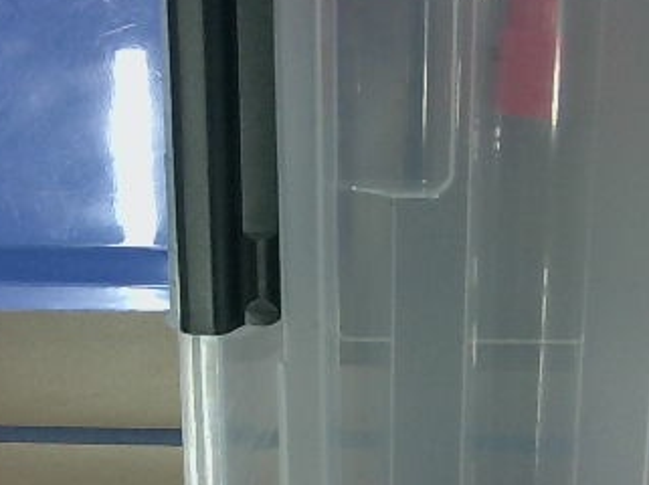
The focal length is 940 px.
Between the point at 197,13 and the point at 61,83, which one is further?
the point at 61,83

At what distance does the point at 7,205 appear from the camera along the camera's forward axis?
466 millimetres

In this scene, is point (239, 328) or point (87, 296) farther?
point (87, 296)

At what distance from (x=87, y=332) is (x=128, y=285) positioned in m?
0.048

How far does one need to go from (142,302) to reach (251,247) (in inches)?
7.21

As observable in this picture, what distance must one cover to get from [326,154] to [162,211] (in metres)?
0.194

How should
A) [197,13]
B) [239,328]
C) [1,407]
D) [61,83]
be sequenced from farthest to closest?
[1,407] > [61,83] > [239,328] > [197,13]

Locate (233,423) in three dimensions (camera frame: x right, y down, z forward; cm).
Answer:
(-2.9, 5.9, 30.3)

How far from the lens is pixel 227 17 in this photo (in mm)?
265

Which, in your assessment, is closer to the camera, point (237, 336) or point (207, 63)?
point (207, 63)

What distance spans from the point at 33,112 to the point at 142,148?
0.055 metres

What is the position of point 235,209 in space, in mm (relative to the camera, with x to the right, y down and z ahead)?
(-27, -10, 281)

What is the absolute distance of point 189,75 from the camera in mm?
266

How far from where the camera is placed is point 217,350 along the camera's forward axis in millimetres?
293

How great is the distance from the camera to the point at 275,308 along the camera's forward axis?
29.3 cm

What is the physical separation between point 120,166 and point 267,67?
20.6 cm

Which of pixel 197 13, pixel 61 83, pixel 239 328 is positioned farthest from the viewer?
pixel 61 83

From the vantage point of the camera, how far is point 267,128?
278mm

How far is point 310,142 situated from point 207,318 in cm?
6.2

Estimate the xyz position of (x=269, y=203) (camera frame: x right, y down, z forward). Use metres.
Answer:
(-0.017, -0.012, 0.284)

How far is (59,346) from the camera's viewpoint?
1.593ft

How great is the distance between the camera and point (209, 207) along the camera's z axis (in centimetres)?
27.8

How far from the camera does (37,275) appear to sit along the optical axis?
1.494 ft
